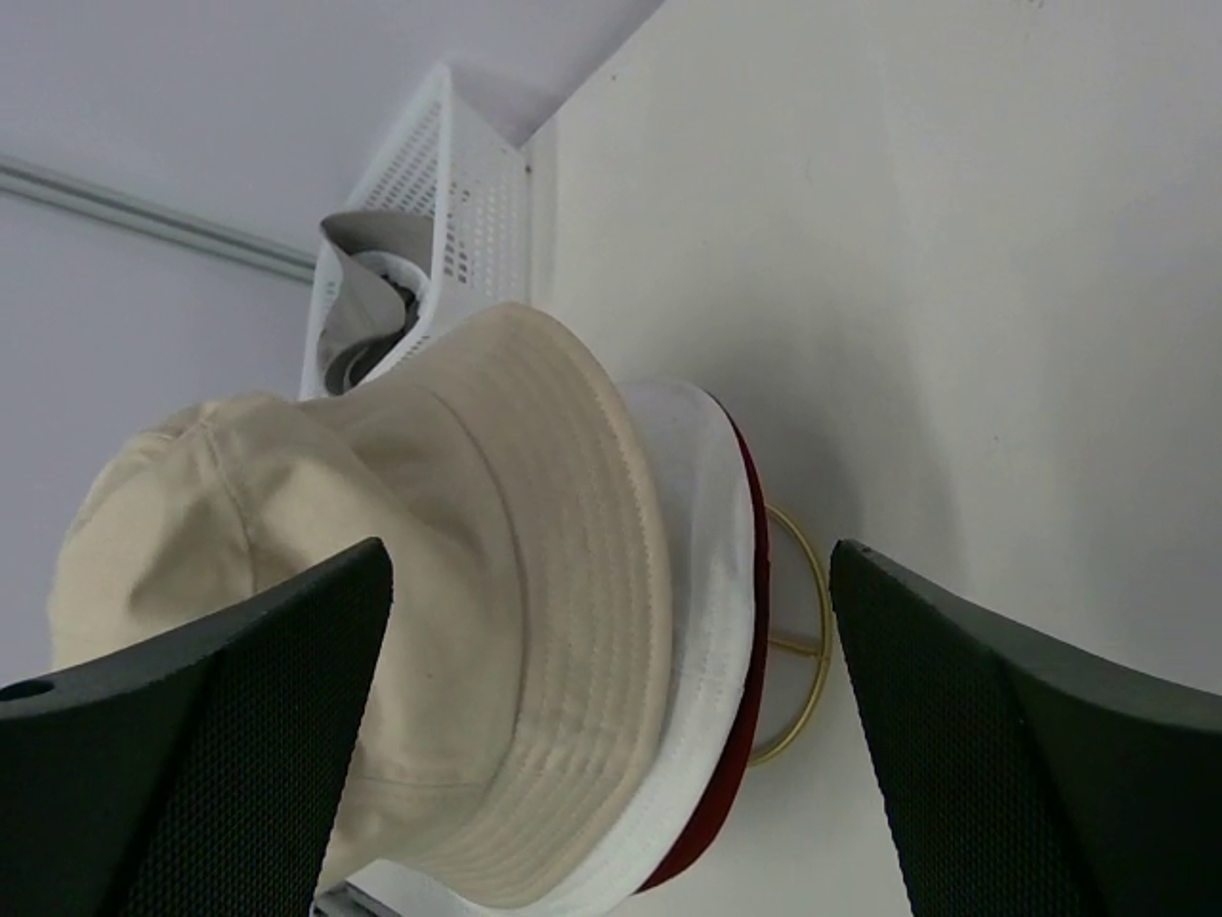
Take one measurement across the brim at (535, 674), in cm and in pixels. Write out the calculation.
Real size ≈ 20.2 cm
Edges: (484, 312), (564, 880)
Size in pixels = √((564 − 484)² + (880 − 312)²) = 574 px
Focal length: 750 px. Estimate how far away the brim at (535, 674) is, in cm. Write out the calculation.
Distance from the camera = focal length × real size / size in pixels = 750 × 20.2 / 574 = 26.4 cm
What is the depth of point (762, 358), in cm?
41.9
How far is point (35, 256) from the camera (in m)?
0.77
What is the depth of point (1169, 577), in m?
0.25
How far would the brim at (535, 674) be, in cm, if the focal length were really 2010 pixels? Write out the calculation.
Distance from the camera = focal length × real size / size in pixels = 2010 × 20.2 / 574 = 70.7 cm
